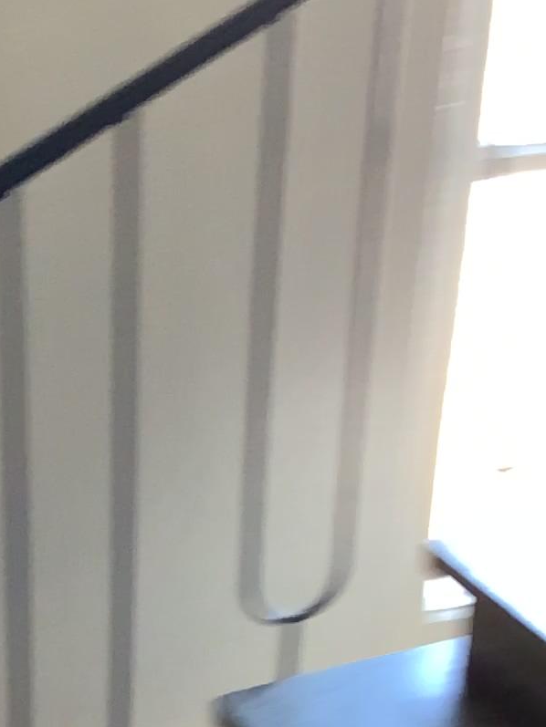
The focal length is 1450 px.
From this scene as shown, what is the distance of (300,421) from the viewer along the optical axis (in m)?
2.20

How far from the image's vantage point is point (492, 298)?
6.67ft

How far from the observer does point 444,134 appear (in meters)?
2.34

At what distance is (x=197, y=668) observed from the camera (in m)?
2.29

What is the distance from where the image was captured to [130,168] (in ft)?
5.49

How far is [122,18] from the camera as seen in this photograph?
72.8 inches

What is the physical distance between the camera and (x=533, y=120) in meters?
2.44

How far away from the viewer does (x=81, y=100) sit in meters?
1.84

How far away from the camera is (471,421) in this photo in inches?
82.7

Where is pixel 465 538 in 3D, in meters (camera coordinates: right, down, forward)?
(0.26, 0.24, 1.99)
